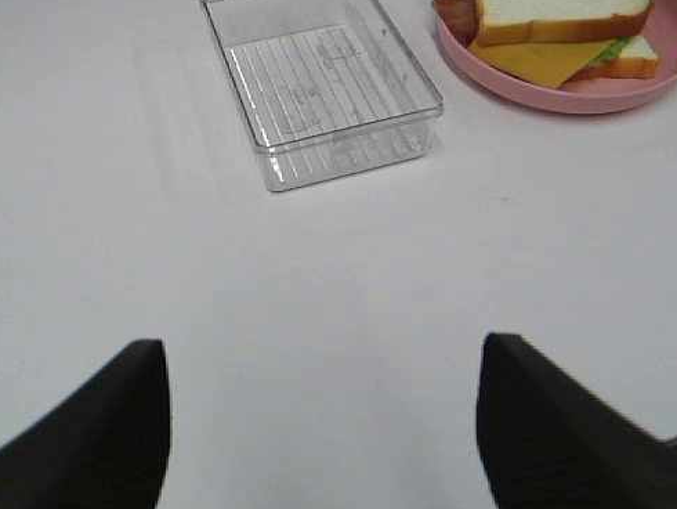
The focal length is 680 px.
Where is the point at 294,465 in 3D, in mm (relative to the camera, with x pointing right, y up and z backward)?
(-23, -108, -361)

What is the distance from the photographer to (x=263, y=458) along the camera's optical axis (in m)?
0.36

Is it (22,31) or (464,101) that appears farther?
(22,31)

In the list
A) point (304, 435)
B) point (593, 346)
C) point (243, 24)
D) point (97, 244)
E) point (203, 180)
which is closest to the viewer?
point (304, 435)

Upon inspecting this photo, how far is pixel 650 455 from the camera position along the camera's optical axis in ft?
0.27

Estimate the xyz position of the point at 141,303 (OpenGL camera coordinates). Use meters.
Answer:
(-0.121, -0.030, -0.418)

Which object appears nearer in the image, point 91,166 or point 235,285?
point 235,285

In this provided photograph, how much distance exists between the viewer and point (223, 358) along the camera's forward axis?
0.40m

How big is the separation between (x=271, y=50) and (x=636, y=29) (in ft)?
0.95

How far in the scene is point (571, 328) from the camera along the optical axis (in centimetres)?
41.1

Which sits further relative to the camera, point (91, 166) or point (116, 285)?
point (91, 166)

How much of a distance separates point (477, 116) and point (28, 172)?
0.33m

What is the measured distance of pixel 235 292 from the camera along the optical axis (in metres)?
0.42

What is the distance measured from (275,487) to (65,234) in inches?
8.62

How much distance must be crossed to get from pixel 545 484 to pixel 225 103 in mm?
471

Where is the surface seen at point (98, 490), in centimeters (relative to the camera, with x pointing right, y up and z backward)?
(-3.0, -2.9, -8.8)

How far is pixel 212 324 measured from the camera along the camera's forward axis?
0.41 metres

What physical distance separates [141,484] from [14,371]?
1.069 ft

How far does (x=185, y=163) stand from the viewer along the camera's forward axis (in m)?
0.49

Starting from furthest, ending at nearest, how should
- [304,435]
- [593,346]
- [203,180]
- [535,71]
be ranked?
[535,71] → [203,180] → [593,346] → [304,435]

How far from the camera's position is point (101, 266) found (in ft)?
1.43

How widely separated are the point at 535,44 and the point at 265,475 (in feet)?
1.22

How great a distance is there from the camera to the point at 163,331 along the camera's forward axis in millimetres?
407
